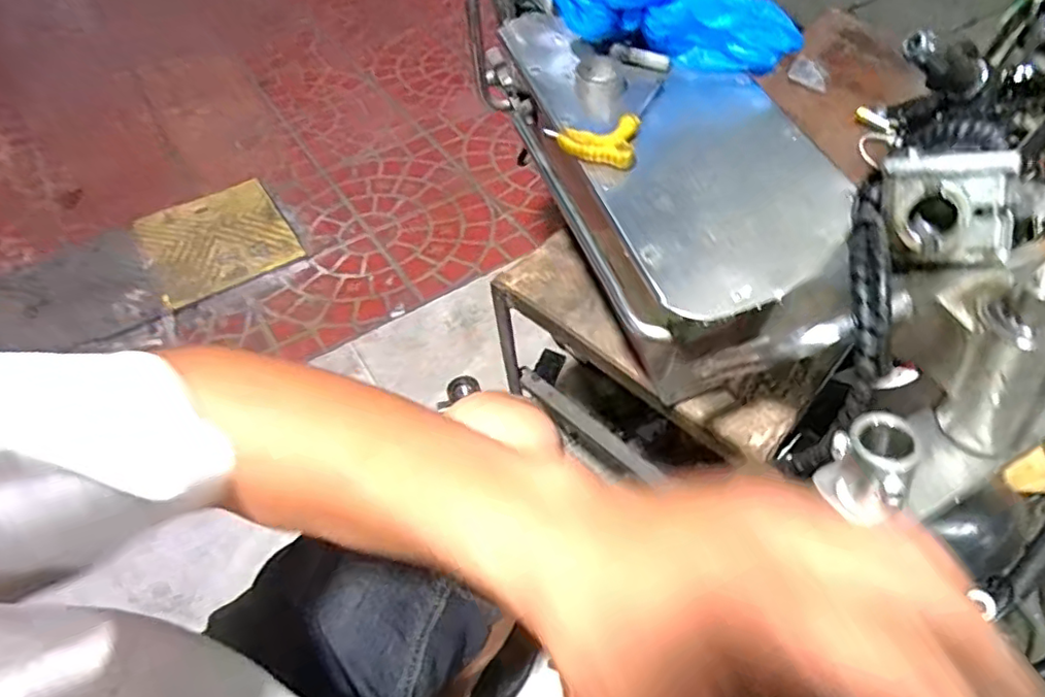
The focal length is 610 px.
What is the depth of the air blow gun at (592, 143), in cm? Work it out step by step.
Edges: (546, 134), (639, 117)
True size ≈ 8.5 cm
Apparent size = √((639 − 546)² + (134 − 117)²) = 95 px
Depth = focal length × true size ÷ apparent size = 610 × 8.5 ÷ 95 = 54.6 cm
